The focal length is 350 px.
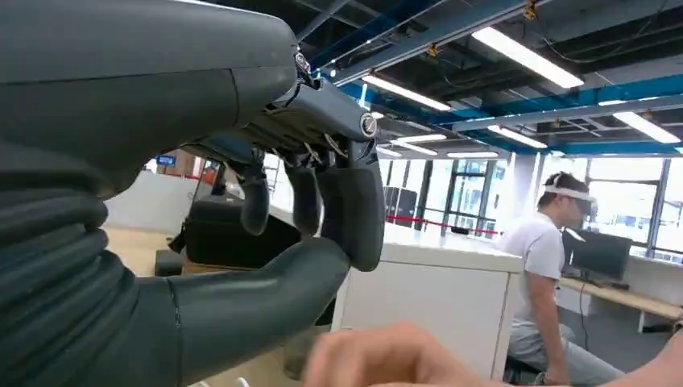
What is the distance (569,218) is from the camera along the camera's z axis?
1.380 meters

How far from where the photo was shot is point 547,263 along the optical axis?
1.273 m

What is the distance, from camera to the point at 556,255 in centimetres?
128.8
